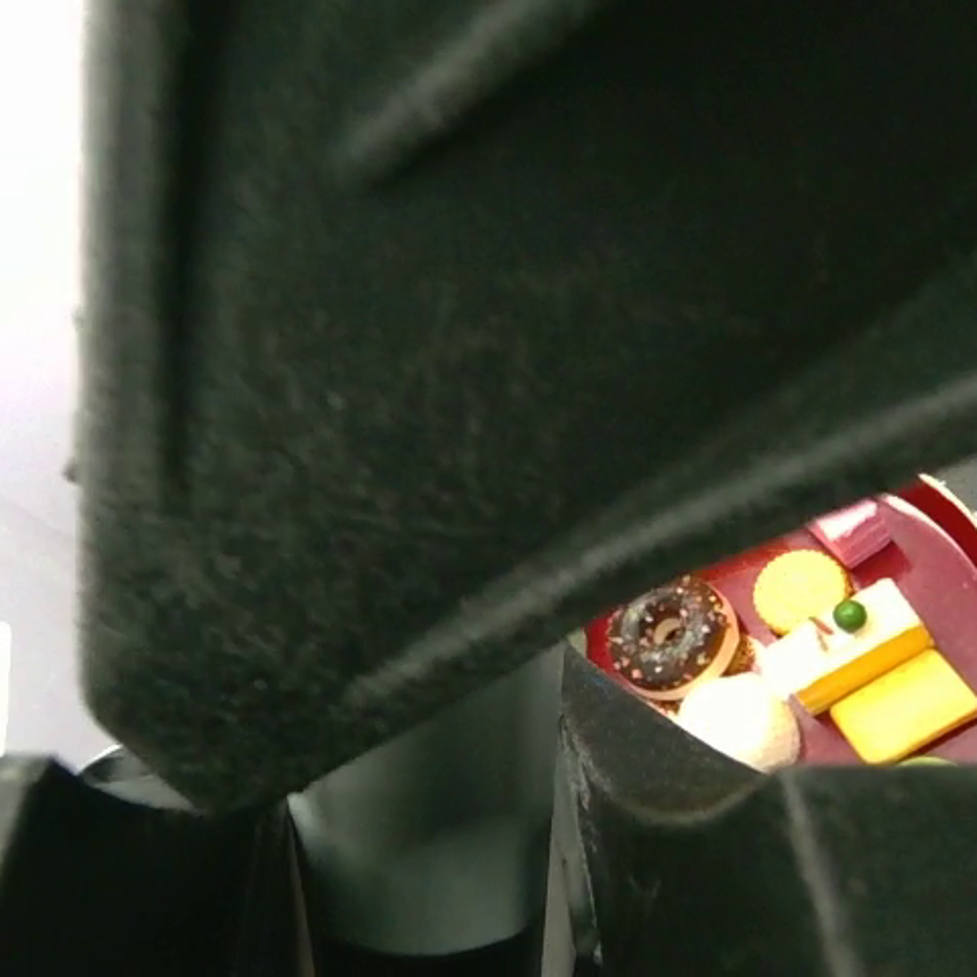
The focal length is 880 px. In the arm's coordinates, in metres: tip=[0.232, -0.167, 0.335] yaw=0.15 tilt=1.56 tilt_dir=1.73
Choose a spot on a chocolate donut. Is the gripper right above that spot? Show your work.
Chocolate donut: pixel (672, 629)
Spot straight below the gripper: (886, 950)
Gap right in the image ≈ -0.057 m
Gap up in the image ≈ 0.155 m
Image right, in the arm's axes = (cos(yaw), sin(yaw)) = (cos(0.15), sin(0.15)) = (0.989, 0.149)
Image up, in the arm's axes = (-sin(yaw), cos(yaw)) = (-0.149, 0.989)
Move = gap right × image right + gap up × image up = -0.057 × (0.989, 0.149) + 0.155 × (-0.149, 0.989) = (-0.079, 0.145) m
Target = tip + move = (0.232, -0.167) + (-0.079, 0.145) = (0.153, -0.022) m
Distance to move = √((-0.079)² + 0.145²) = 0.165 m
Lined up (within 0.02 m)? 0.165 ≥ 0.02, so no
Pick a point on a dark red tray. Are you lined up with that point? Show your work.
Dark red tray: pixel (943, 560)
Spot straight below the gripper: (886, 950)
Gap right in the image ≈ 0.074 m
Gap up in the image ≈ 0.163 m
Image right, in the arm's axes = (cos(yaw), sin(yaw)) = (cos(0.15), sin(0.15)) = (0.989, 0.149)
Image up, in the arm's axes = (-sin(yaw), cos(yaw)) = (-0.149, 0.989)
Move = gap right × image right + gap up × image up = 0.074 × (0.989, 0.149) + 0.163 × (-0.149, 0.989) = (0.049, 0.172) m
Target = tip + move = (0.232, -0.167) + (0.049, 0.172) = (0.281, 0.005) m
Distance to move = √(0.049² + 0.172²) = 0.179 m
Lined up (within 0.02 m)? 0.179 ≥ 0.02, so no
